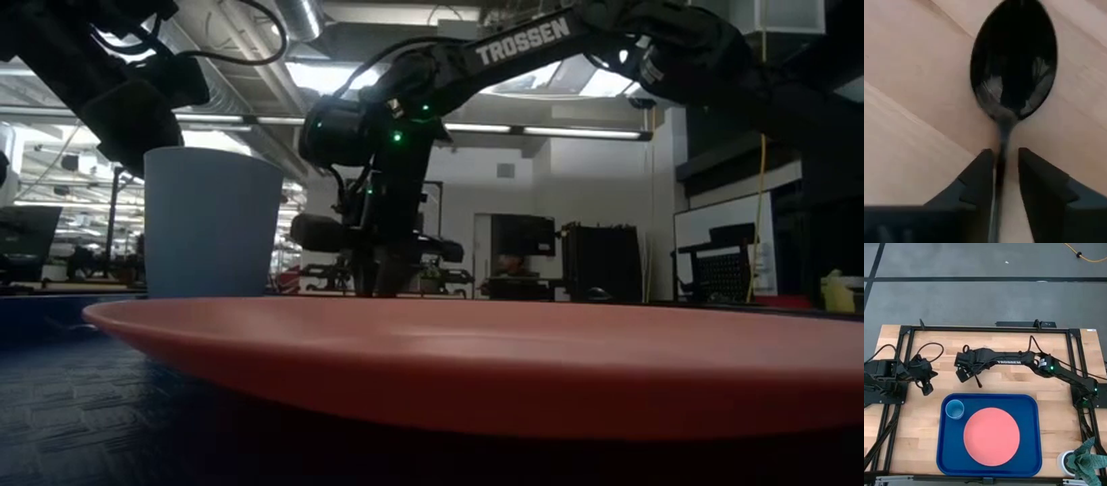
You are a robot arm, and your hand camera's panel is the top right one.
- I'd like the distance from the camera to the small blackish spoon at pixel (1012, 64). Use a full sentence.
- The camera depth at the small blackish spoon at pixel (1012, 64) is 8.3 centimeters.
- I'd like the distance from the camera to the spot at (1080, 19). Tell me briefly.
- The camera depth at the spot at (1080, 19) is 8.9 centimeters.
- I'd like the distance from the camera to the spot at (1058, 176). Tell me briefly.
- The camera depth at the spot at (1058, 176) is 7.4 centimeters.
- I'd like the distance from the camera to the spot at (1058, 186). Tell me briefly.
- The camera depth at the spot at (1058, 186) is 6.8 centimeters.
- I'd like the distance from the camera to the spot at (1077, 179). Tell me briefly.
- The camera depth at the spot at (1077, 179) is 9.2 centimeters.
